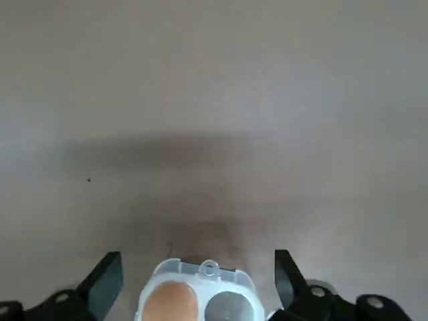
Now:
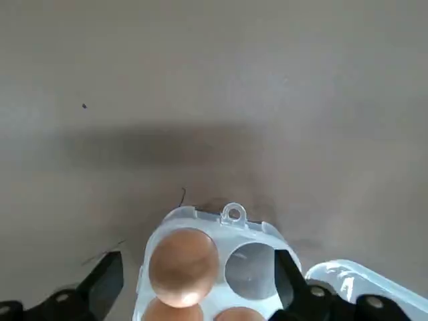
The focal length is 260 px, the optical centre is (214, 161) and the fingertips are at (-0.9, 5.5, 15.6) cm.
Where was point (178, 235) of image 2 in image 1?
[166, 288]
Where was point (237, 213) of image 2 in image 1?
[211, 269]
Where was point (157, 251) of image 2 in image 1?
[148, 303]
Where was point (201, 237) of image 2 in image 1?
[183, 289]
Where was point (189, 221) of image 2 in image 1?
[174, 275]
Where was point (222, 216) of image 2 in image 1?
[200, 271]
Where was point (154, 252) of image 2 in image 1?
[145, 304]
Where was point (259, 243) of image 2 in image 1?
[231, 291]
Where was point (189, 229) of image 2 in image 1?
[174, 281]
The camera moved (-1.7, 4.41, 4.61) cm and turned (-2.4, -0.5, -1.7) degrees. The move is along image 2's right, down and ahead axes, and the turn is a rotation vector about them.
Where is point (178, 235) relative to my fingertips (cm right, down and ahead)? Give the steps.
In image 1: (166, 288)
Lens distortion: small
With the camera's turn undone = (166, 288) rotated by (2.4, 0.5, 1.7) degrees = (166, 273)
Disparity in y = 273 - 235 = 38 px
Pixels from centre = 273 - 161 = 112 px
Depth = (focal length × move down - pixels from centre × move ahead) / disparity = (260 × 4.41 - 112 × 4.61) / 38 = (1146.6 - 516.32) / 38 = 630.28 / 38 = 16.6 cm
Right of the camera = (x - centre x) × depth / focal length = (178 - 214) × 16.6 / 260 = -2.3 cm
Down from the camera = (y - centre y) × depth / focal length = (235 - 161) × 16.6 / 260 = 4.7 cm
Offset = (right, down, depth) - fingertips = (-2.3, 4.7, 16.6) - (-0.9, 5.5, 15.6) = (-1.4, -0.8, 1.0) cm
Between the fingers? maybe
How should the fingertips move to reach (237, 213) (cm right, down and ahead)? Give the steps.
In image 1: (211, 269)
Lens distortion: small
With the camera's turn undone = (211, 269) rotated by (2.4, 0.5, 1.7) degrees = (210, 256)
Disparity in y = 256 - 213 = 43 px
Pixels from centre = 256 - 161 = 95 px
Depth = (focal length × move down - pixels from centre × move ahead) / disparity = (260 × 4.41 - 95 × 4.61) / 43 = (1146.6 - 437.95) / 43 = 708.65 / 43 = 16.5 cm
Right of the camera = (x - centre x) × depth / focal length = (237 - 214) × 16.5 / 260 = 1.5 cm
Down from the camera = (y - centre y) × depth / focal length = (213 - 161) × 16.5 / 260 = 3.3 cm
Offset = (right, down, depth) - fingertips = (1.5, 3.3, 16.5) - (-0.9, 5.5, 15.6) = (2.4, -2.2, 0.9) cm
Between the fingers? no
